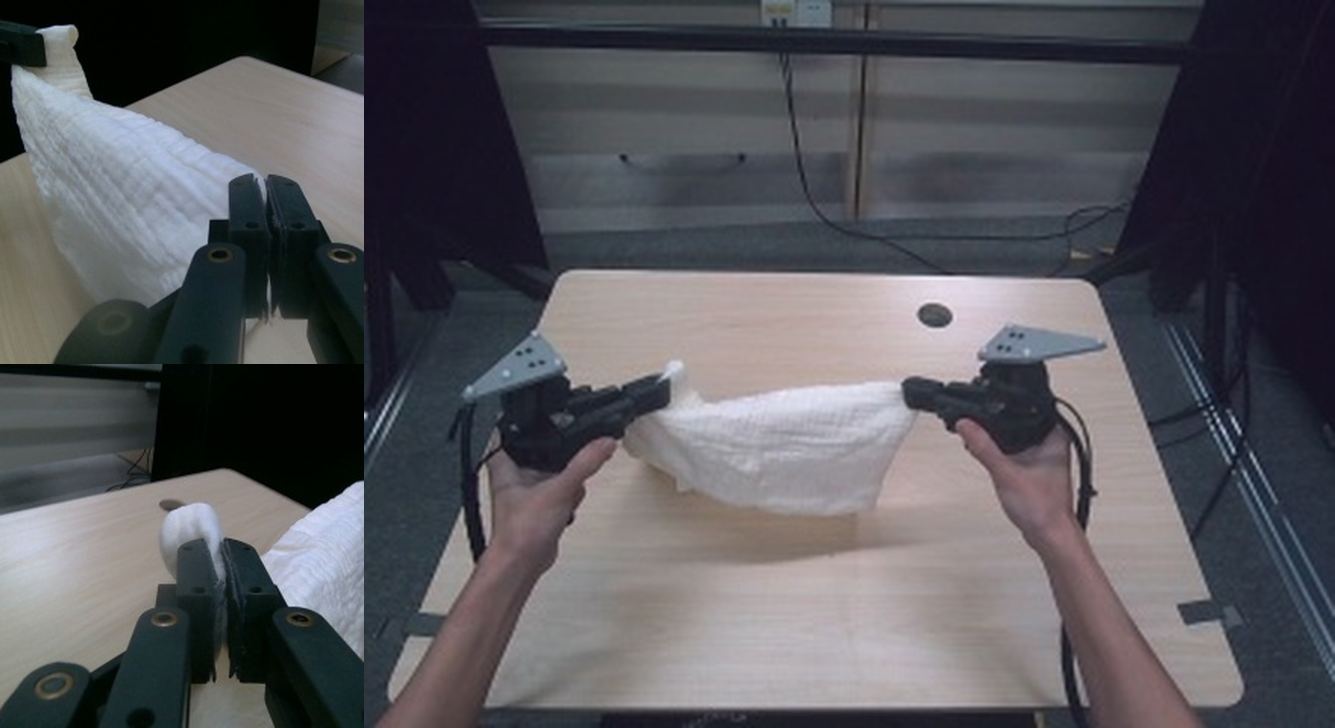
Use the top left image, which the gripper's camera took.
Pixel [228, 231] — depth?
around 78 millimeters
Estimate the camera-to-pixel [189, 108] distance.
around 538 millimeters
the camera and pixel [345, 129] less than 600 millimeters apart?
yep
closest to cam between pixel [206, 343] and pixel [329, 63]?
pixel [206, 343]
